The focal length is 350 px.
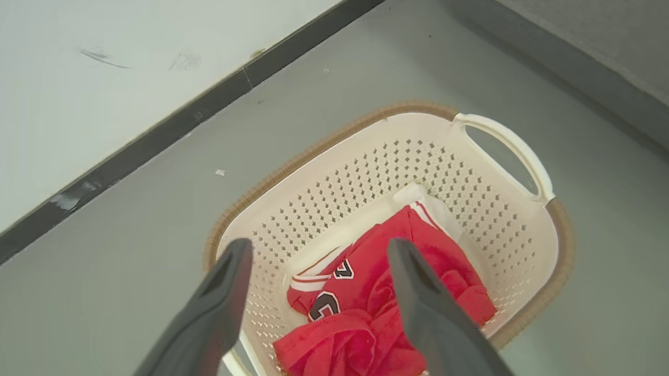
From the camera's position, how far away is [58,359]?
1.396 feet

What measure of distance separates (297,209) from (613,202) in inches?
15.36

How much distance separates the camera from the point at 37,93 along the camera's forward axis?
39.8 cm

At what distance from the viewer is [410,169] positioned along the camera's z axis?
416 millimetres

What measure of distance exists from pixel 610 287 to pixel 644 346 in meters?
0.066

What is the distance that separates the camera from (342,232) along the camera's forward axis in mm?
444

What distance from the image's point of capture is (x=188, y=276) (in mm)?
456

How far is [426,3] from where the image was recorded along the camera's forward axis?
626 mm

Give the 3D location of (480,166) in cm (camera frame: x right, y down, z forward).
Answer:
(14.0, -2.0, 33.4)

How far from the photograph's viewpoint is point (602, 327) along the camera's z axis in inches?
14.40

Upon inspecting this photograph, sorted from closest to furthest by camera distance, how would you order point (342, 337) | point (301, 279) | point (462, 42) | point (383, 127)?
1. point (342, 337)
2. point (383, 127)
3. point (301, 279)
4. point (462, 42)

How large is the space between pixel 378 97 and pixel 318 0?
18.4 cm

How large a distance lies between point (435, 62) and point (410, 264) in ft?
1.772

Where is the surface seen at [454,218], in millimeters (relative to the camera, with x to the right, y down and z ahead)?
(143, 36, 412)

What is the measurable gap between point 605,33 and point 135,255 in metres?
0.635

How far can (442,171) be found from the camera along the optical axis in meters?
0.386

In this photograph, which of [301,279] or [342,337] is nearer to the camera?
[342,337]

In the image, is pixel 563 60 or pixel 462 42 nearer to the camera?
pixel 563 60

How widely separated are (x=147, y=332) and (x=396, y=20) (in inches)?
24.70

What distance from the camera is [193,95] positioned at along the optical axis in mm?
536

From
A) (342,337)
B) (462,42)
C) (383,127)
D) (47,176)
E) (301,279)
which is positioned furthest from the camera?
(462,42)

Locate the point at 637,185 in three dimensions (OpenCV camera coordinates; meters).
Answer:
(0.384, -0.004, 0.429)

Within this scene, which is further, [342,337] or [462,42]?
[462,42]
